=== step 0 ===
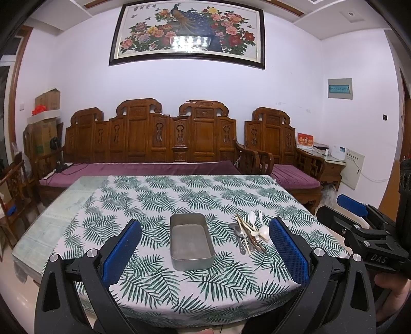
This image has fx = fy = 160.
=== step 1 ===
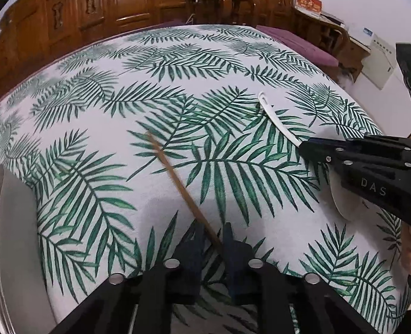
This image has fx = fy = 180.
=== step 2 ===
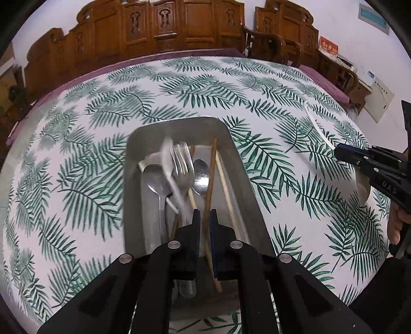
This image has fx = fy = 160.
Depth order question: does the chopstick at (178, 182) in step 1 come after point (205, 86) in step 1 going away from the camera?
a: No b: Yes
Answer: a
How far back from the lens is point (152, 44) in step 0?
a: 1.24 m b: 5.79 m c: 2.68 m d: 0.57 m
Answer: a
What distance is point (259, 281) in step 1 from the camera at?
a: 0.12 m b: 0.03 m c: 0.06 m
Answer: c
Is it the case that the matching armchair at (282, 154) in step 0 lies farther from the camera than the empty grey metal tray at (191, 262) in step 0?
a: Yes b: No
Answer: a
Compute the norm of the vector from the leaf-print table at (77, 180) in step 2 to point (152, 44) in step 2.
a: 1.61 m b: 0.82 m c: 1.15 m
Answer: c
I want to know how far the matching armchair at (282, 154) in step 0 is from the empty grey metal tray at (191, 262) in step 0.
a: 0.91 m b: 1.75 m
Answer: b
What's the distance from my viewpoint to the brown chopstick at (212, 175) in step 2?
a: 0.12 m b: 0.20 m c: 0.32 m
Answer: b
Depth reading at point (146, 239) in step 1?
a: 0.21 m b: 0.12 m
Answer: b
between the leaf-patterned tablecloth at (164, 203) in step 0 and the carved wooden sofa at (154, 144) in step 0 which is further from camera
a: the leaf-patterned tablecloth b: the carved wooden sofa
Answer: b
